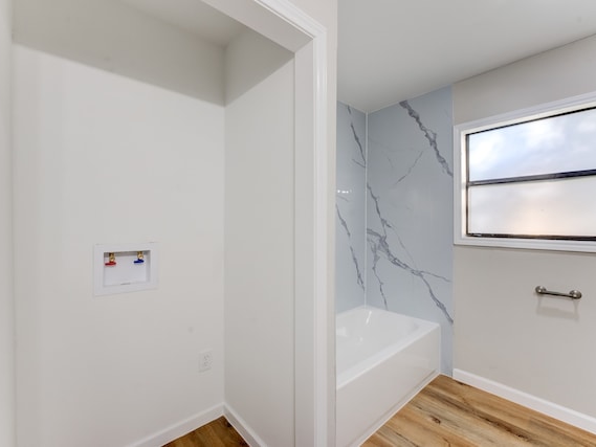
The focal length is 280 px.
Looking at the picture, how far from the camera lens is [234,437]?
5.50 feet

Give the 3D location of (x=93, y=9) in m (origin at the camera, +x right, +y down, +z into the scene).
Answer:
(-1.02, -1.07, 1.40)

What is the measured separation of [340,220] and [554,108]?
169 centimetres

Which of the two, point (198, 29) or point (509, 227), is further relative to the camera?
point (509, 227)

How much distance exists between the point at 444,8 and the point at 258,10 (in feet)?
3.56

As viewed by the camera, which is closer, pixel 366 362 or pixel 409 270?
pixel 366 362

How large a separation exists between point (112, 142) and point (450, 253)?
8.18ft

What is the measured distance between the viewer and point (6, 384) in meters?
0.97

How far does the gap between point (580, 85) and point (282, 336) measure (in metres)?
2.38

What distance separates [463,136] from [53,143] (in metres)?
2.70

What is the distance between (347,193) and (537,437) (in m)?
2.12

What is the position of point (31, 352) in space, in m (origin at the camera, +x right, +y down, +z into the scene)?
(-1.18, 0.57, 1.25)

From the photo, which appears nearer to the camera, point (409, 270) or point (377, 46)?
point (377, 46)

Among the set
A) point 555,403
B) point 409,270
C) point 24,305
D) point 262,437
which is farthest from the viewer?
point 409,270

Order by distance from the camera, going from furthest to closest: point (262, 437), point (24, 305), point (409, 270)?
1. point (409, 270)
2. point (262, 437)
3. point (24, 305)

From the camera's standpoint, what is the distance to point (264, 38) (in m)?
1.57

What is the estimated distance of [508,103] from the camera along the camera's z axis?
6.76 ft

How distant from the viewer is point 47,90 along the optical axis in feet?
4.22

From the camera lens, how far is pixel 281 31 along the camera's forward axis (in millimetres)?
1200

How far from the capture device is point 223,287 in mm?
1886

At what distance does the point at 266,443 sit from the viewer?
1.54 meters

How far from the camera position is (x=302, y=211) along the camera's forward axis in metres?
1.31

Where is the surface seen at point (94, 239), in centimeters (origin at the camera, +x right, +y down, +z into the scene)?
(-102, 8, 141)
